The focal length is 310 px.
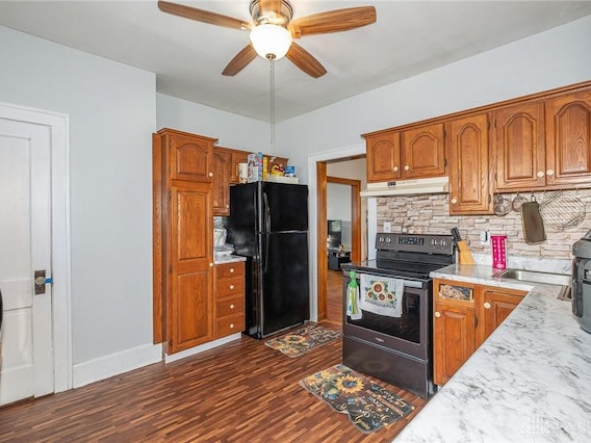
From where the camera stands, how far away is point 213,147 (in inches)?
132

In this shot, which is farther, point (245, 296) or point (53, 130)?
point (245, 296)

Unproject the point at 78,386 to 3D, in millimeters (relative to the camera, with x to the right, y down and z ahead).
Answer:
(-1773, 1351, 2554)

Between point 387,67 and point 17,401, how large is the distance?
161 inches

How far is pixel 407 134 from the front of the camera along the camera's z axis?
8.95 feet

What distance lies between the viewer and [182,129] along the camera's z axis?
145 inches

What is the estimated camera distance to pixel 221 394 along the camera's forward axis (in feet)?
7.85

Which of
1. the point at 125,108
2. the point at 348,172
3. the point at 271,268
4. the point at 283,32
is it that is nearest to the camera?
the point at 283,32

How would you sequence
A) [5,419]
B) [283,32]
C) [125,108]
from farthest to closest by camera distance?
[125,108]
[5,419]
[283,32]

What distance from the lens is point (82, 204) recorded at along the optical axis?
2626 mm

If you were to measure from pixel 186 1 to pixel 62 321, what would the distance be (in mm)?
2573

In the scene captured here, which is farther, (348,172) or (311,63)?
(348,172)

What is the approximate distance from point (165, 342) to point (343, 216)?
17.7 ft

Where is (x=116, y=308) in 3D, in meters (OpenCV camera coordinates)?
(-1.61, 0.78, 2.79)

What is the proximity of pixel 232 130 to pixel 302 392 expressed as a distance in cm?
325

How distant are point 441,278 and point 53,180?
3111 millimetres

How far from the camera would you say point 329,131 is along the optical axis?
3840 millimetres

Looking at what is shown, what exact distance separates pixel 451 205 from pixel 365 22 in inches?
61.2

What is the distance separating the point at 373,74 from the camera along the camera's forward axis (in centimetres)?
300

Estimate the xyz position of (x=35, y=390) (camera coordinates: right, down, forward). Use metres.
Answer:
(-1.99, 1.30, 2.40)

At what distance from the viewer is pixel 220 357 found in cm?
306

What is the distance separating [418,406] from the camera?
215 centimetres
